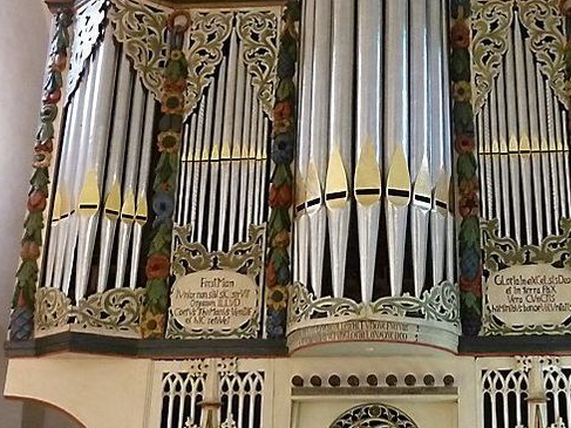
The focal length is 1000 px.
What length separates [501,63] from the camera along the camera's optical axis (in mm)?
6623

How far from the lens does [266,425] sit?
6.12 m

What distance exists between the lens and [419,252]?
230 inches

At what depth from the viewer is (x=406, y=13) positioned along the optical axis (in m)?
6.49

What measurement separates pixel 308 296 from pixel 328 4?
2.05 m

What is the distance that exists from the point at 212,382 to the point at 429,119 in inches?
83.5

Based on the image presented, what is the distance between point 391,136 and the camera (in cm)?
607

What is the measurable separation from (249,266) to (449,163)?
1.43 m

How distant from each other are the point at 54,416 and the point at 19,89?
299cm

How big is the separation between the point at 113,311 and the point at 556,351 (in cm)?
271

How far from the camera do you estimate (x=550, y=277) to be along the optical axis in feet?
19.8

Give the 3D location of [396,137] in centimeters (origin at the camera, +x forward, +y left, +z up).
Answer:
(606, -68, 46)

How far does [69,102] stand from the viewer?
22.7 feet

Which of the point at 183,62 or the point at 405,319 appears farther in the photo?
the point at 183,62

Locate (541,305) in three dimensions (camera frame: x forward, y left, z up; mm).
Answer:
(5996, -1561, -561)

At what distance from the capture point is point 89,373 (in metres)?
6.39

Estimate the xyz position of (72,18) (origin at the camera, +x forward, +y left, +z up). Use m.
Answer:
(7.34, 1.51, 1.40)

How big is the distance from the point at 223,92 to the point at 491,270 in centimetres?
222

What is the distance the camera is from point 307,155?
6.27 m
